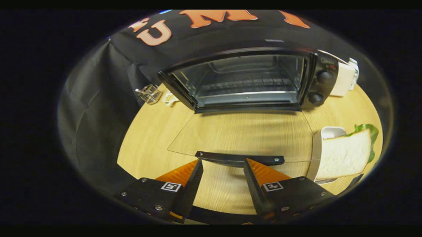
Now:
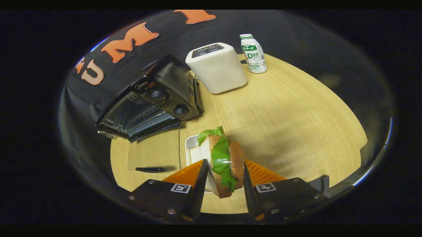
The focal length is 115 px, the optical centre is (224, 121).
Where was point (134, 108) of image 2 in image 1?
[211, 74]
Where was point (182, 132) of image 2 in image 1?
[292, 119]
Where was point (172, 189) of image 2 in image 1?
on the gripper
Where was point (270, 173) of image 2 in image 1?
on the gripper
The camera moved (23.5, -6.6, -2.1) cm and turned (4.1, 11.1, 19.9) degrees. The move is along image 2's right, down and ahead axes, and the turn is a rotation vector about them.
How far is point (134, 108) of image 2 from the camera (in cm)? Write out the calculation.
Same point in image 1: (211, 74)
Lens distortion: too large to triangulate
Depth: about 42.0 cm
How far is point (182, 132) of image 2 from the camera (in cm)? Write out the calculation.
Same point in image 1: (292, 119)
Lens distortion: too large to triangulate
Depth: about 30.4 cm
